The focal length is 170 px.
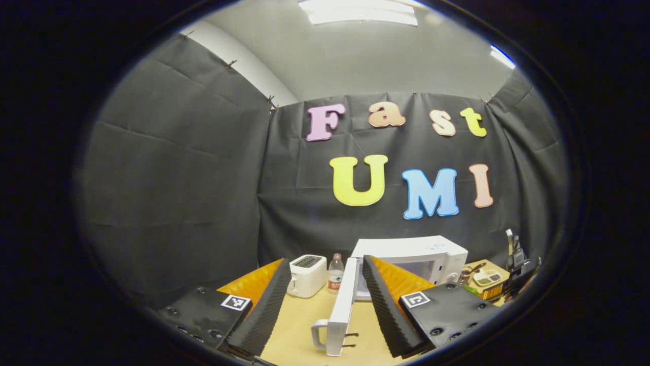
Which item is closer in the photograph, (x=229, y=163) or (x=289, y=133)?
(x=229, y=163)

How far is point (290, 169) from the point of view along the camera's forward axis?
1057mm

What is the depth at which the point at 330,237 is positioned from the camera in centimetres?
88.8

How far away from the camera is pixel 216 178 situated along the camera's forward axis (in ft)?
2.44

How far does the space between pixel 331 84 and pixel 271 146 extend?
6.594 ft

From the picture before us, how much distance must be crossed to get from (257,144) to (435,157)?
121.7cm

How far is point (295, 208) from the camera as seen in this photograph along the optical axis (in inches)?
37.99

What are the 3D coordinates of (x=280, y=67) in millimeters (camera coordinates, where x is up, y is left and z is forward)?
(2104, 716, 1918)

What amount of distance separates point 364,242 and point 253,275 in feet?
2.23

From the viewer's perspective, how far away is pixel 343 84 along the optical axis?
89.45 inches

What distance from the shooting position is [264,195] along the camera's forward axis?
1.02 metres

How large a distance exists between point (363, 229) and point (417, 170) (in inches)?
19.96

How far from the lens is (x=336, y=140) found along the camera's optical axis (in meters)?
1.06

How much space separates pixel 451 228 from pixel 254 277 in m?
1.02

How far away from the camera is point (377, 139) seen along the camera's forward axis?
3.213ft

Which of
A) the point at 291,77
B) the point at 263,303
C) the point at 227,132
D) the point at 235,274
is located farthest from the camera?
the point at 291,77

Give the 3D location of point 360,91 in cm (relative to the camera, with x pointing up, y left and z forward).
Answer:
(179.0, -61.1, 234.3)

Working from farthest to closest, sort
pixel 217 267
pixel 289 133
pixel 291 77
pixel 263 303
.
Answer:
1. pixel 291 77
2. pixel 289 133
3. pixel 217 267
4. pixel 263 303

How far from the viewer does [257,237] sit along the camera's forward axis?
3.093ft

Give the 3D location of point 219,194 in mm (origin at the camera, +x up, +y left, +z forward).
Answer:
(-69, 569, 747)

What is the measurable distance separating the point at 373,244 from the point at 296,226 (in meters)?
0.48

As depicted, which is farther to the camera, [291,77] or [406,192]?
[291,77]

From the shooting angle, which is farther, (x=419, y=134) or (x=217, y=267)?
(x=419, y=134)
